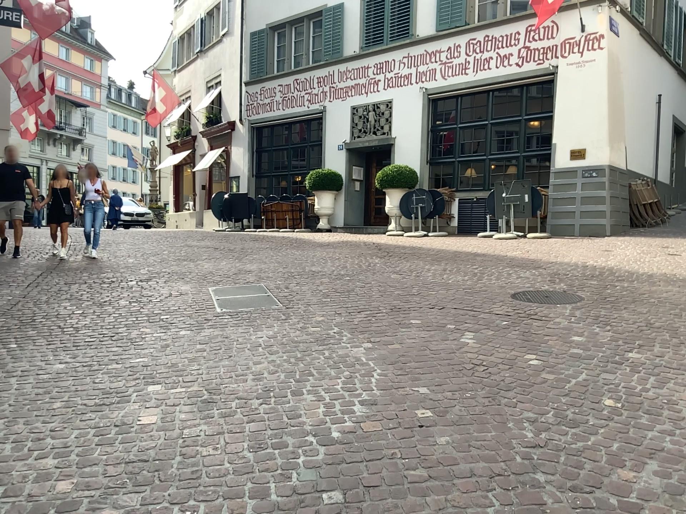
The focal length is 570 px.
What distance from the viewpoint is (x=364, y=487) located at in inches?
97.4

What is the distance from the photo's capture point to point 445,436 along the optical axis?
2943 mm

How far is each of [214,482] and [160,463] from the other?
1.10 ft

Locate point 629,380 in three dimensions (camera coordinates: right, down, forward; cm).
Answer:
(187, 79, 366)

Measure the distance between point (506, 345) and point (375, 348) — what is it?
1042 millimetres

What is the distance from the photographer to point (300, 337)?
4766 millimetres

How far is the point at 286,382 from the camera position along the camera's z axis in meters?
3.71

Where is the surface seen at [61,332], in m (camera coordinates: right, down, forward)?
(-2.34, 0.64, 4.85)

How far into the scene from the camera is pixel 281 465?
2.66 m

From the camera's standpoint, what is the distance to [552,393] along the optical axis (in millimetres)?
3490

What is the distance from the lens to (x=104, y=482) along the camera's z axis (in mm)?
2529

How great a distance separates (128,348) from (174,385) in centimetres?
96

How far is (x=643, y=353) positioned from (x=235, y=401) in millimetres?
2954

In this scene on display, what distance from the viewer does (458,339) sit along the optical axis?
15.4 feet

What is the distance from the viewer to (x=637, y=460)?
269 centimetres

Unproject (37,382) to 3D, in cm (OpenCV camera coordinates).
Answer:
(-196, 82, 374)

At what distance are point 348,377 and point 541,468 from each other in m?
1.48
